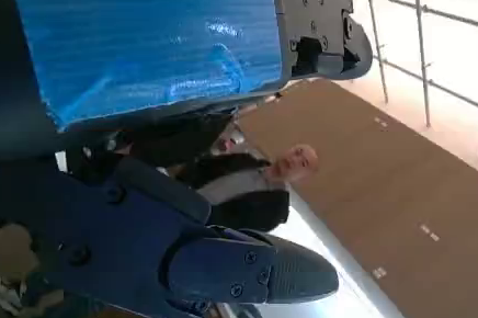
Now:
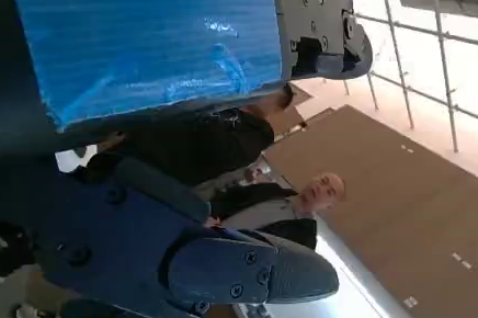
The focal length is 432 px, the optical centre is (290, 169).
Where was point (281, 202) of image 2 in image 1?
[254, 173]
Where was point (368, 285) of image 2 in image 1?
[339, 256]
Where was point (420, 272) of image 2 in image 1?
[389, 244]
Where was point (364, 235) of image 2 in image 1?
[336, 207]
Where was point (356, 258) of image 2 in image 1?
[328, 229]
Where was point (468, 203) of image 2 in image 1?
[438, 177]
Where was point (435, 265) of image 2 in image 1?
[404, 238]
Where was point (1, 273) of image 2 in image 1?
out of view
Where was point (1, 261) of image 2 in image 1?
out of view
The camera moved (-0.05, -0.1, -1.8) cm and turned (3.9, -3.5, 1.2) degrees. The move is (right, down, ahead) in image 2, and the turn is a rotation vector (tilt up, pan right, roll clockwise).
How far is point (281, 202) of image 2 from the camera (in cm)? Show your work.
Same point in image 1: (254, 173)
Lens distortion: small
Corrected for the turn = (254, 173) rotated by (-3.9, 3.5, -1.2) degrees = (281, 203)
Disparity in y = 203 - 202 = 1 px, too small to triangulate
Depth by eye: about 203.4 cm
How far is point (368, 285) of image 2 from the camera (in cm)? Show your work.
Same point in image 1: (339, 256)
Lens distortion: small
Corrected for the turn = (339, 256) rotated by (-3.9, 3.5, -1.2) degrees = (369, 287)
Disparity in y = 287 - 285 = 2 px, too small to triangulate
Depth by eye: about 228.6 cm
